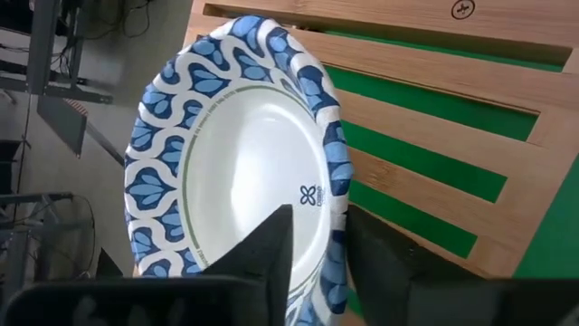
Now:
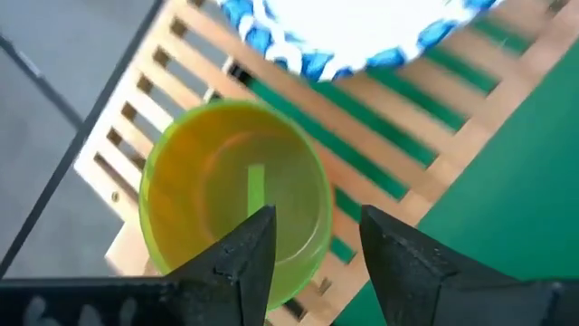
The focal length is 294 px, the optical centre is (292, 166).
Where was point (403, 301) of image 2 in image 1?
on the gripper
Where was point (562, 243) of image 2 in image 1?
out of view
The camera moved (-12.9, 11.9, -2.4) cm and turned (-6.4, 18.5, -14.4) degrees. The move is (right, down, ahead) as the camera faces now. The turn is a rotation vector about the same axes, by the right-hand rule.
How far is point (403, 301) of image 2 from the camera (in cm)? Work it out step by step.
Same point in image 1: it moves with the camera, so can't triangulate
Depth ~ 7.3 cm
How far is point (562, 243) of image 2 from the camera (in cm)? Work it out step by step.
Same point in image 1: out of view, so can't triangulate
Depth ~ 28.9 cm
